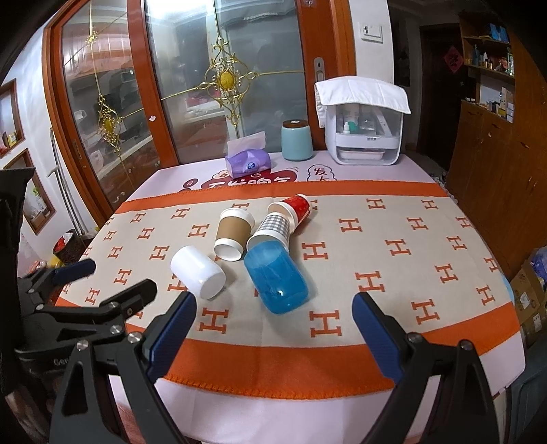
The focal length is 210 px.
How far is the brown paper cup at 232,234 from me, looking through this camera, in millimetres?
374 mm
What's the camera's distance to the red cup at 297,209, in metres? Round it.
0.41 m
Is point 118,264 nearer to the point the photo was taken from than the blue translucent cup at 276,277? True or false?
false
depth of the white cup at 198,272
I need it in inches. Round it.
12 in
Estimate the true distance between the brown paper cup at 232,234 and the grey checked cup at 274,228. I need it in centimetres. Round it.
8 cm
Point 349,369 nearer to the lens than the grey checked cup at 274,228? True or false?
true
